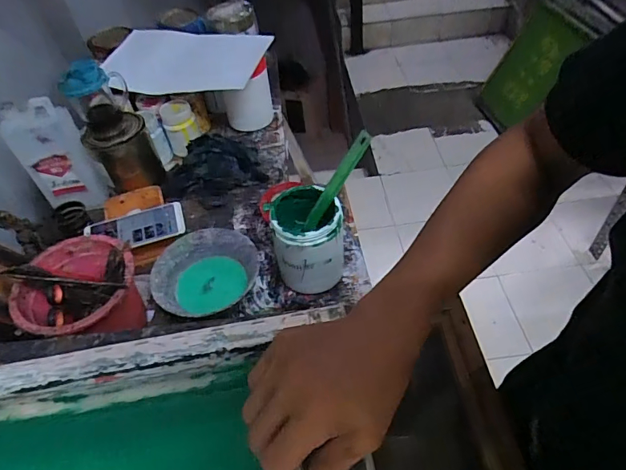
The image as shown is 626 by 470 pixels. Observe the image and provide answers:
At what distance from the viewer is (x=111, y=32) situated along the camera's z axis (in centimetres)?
101.2

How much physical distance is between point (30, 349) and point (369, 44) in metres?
2.394

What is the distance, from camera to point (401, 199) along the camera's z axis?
76.29 inches

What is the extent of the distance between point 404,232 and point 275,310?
1.311m

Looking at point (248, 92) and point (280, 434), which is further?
point (248, 92)

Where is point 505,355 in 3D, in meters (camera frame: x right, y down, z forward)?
(0.600, 0.376, 1.400)

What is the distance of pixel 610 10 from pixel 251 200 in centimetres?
188.6

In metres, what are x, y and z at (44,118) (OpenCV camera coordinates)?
(-0.426, -0.185, 0.712)

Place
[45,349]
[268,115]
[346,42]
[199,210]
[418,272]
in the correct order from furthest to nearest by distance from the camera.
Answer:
[346,42] → [268,115] → [199,210] → [45,349] → [418,272]

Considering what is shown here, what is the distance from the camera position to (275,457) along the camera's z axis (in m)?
0.269

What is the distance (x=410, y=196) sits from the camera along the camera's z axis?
1.954 m

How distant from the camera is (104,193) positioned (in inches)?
32.17

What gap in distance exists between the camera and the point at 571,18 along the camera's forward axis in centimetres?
184.7

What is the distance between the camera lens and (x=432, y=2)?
2467mm

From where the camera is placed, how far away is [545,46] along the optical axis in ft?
6.149

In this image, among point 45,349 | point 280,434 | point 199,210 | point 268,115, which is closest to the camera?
point 280,434

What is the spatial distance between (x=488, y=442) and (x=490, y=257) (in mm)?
173

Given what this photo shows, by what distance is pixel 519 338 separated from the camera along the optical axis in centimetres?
142.8

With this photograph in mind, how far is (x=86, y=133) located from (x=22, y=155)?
0.347 ft

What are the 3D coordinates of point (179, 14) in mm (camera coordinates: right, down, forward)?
(-312, -517, 1051)

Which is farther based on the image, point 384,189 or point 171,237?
point 384,189

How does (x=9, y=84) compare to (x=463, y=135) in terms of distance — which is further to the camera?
(x=463, y=135)

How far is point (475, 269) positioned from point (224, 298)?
41.6 centimetres
